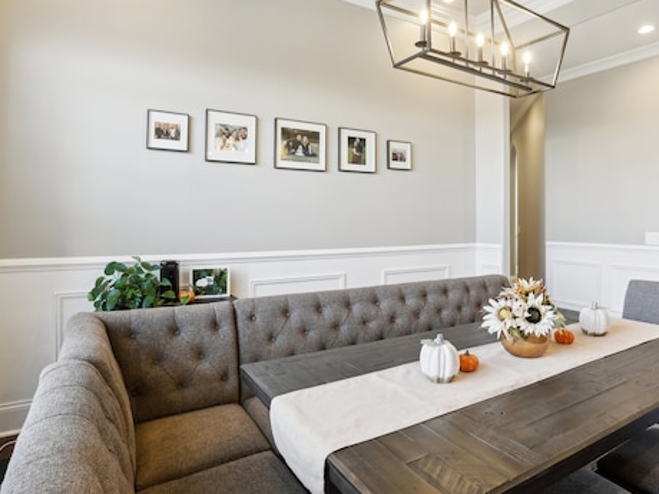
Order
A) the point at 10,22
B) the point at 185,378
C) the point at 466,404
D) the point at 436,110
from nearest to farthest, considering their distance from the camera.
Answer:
1. the point at 466,404
2. the point at 185,378
3. the point at 10,22
4. the point at 436,110

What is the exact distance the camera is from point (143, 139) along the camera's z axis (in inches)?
113

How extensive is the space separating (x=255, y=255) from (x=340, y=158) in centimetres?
108

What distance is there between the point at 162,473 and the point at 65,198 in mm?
1914

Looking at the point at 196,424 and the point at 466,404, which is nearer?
the point at 466,404

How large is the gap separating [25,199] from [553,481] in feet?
9.74

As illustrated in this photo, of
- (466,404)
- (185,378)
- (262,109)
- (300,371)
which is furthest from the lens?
(262,109)

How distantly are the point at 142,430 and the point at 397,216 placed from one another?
2651 millimetres

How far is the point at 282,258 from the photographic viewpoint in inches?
131

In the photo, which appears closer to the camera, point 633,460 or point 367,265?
point 633,460

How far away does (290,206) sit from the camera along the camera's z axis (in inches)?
132

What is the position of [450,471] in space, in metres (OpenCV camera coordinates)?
(0.28, 0.51, 0.95)

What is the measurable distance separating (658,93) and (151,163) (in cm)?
471

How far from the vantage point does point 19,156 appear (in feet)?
8.60

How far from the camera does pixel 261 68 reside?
319 centimetres

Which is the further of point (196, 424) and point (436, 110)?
point (436, 110)

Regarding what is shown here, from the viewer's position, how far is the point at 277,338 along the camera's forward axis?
86.5 inches

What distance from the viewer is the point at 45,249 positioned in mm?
2698

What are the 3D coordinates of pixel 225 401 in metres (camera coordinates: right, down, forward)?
(-0.48, 0.72, 2.08)

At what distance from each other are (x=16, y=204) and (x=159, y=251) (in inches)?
31.7

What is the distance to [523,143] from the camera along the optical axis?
5934 mm

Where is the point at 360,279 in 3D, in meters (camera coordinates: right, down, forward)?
(0.28, 0.28, 3.66)

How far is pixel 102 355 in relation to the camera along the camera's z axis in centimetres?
149
